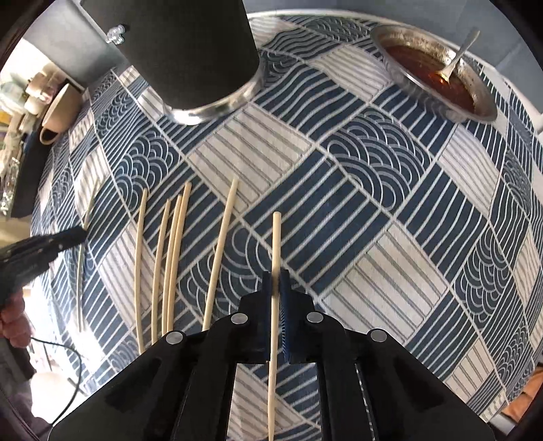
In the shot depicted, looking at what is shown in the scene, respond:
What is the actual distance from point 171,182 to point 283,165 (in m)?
0.093

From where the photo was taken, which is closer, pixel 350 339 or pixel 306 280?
pixel 350 339

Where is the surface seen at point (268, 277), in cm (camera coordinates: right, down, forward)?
(-0.1, 2.9, 11.5)

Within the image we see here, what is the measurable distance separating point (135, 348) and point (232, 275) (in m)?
0.128

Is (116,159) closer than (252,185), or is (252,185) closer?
(252,185)

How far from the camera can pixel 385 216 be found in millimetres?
128

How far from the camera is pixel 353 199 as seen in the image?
0.133m

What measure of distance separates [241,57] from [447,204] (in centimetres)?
20.2

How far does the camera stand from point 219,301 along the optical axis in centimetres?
13.5

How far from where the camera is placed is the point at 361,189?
0.134 meters

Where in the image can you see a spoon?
(462, 50)

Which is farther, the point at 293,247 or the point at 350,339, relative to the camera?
the point at 293,247

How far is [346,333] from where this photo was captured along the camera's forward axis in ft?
0.221

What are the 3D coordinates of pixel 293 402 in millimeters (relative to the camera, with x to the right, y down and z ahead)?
(16, 132, 113)

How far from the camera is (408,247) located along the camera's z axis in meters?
0.122

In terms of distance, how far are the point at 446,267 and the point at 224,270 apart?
16.5 cm

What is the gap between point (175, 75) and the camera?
114 mm

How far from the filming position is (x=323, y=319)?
7.6 centimetres
